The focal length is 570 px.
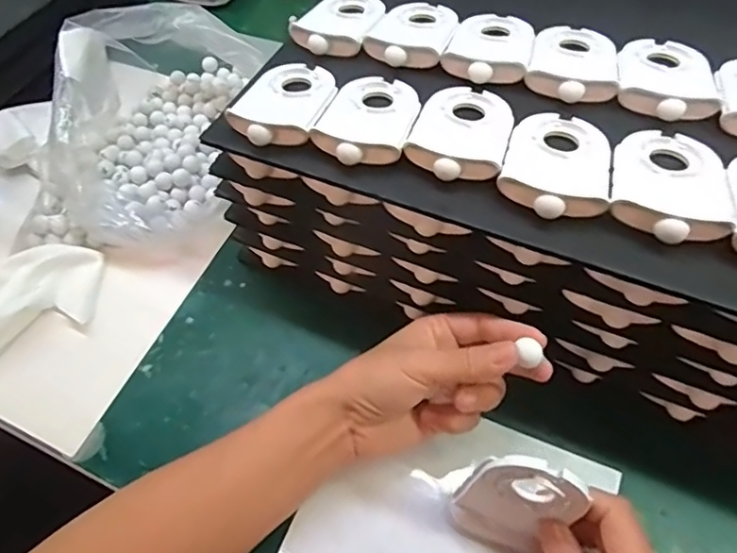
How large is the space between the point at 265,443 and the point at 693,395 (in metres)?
0.27

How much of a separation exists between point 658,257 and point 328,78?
23.5 centimetres

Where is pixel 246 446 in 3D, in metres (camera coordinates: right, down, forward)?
(-0.072, 0.097, 0.340)

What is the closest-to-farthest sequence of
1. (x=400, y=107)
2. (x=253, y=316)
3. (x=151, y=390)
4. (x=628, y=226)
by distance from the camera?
1. (x=628, y=226)
2. (x=400, y=107)
3. (x=151, y=390)
4. (x=253, y=316)

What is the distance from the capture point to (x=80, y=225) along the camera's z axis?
1.528 feet

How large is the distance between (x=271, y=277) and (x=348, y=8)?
0.23m

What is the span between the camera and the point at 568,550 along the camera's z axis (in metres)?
0.33

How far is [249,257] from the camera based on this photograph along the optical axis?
46.9 cm

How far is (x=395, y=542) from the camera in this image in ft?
1.19

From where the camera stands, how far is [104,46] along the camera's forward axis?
49.7 centimetres

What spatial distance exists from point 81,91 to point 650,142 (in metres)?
0.44

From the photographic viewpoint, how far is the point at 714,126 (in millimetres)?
367

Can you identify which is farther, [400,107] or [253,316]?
[253,316]

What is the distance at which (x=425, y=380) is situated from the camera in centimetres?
34.1

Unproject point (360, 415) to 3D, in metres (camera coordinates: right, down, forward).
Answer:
(-0.006, 0.079, 0.345)

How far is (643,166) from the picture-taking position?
1.121 feet

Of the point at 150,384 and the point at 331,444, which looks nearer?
the point at 331,444

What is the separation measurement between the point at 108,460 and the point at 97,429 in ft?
0.08

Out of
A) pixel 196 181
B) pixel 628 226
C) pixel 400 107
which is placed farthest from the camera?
pixel 196 181

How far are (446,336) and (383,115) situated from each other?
0.15m

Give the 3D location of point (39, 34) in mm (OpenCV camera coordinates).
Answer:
(-333, -244, 528)

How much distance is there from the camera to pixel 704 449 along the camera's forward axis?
1.297 ft
